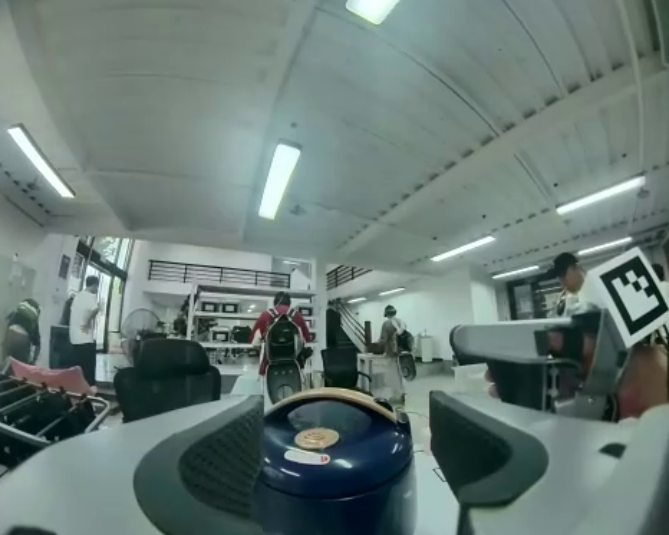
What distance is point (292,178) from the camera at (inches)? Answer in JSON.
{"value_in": 95.1}

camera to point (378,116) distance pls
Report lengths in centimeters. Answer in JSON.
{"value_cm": 164.5}

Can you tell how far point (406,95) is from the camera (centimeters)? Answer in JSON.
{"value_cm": 142.5}

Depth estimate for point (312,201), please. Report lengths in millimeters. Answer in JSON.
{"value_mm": 2852}

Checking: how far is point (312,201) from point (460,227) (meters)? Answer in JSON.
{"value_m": 2.485}

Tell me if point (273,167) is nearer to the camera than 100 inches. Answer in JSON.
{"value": true}

